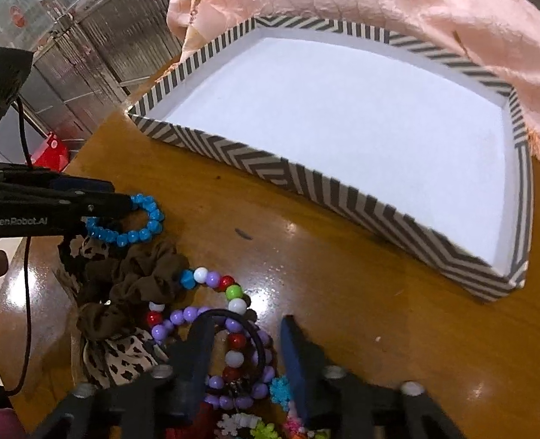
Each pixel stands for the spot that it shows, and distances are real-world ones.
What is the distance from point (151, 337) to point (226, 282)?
5.7 cm

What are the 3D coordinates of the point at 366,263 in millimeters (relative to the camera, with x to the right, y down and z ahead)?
(55, 24, 141)

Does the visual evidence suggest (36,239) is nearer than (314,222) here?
No

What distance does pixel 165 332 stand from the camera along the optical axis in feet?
0.42

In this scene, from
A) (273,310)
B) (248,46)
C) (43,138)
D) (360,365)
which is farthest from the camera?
(43,138)

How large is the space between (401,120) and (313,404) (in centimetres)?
20.8

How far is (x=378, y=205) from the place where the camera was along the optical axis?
0.392 ft

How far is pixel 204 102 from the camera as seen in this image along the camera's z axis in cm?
25.0

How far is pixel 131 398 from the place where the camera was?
54 mm

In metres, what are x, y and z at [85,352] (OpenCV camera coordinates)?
(-0.112, 0.078, 0.116)

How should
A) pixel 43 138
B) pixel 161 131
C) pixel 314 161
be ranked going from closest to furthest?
pixel 314 161, pixel 161 131, pixel 43 138

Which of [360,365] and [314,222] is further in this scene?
[314,222]

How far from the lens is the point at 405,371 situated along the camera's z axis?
0.349ft

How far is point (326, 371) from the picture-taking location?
7.4cm

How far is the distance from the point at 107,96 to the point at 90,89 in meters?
0.14

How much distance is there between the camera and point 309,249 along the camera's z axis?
5.99 inches

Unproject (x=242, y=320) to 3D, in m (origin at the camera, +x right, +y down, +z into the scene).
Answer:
(-0.013, 0.049, 0.119)

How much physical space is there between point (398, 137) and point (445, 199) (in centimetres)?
6.0

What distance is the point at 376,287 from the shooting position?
133 millimetres

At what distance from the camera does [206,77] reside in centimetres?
27.4

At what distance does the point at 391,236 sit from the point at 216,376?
120mm

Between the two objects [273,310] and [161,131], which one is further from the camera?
[161,131]

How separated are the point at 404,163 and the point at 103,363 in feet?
0.78
